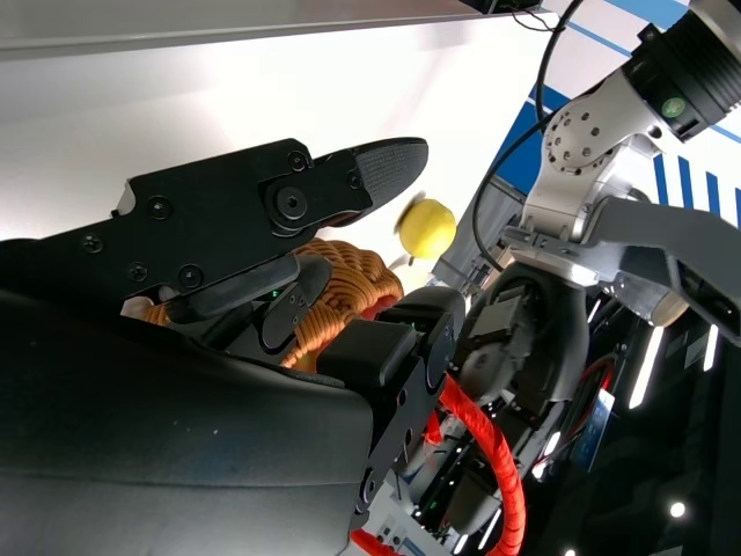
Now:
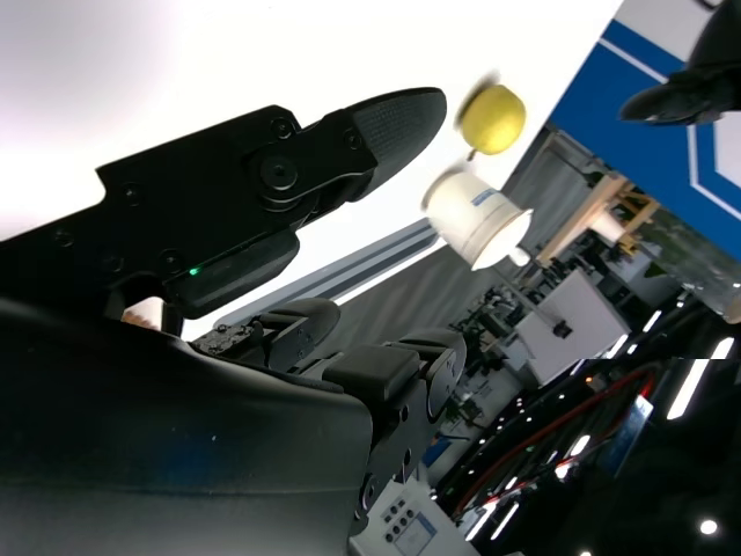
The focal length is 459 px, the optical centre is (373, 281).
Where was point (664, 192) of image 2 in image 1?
hidden
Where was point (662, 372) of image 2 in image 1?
[620, 362]
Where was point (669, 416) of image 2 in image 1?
[631, 405]
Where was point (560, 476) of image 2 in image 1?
[538, 476]
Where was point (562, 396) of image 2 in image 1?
hidden
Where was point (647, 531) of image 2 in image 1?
[623, 520]
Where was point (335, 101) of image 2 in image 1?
hidden
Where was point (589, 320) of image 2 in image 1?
hidden
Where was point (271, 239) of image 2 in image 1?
on the gripper
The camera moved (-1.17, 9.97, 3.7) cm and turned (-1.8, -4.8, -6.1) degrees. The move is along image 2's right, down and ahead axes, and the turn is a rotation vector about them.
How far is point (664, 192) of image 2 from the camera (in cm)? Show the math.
Same point in image 1: hidden, so can't triangulate
Depth ≈ 107.7 cm
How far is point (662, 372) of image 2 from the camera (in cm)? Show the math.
Same point in image 1: (620, 362)
Lens distortion: small
Corrected for the turn = (620, 362) rotated by (1.8, 4.8, 6.1) degrees = (660, 380)
Disparity in y = 380 − 372 = 8 px, too small to triangulate
Depth ≈ 467.1 cm
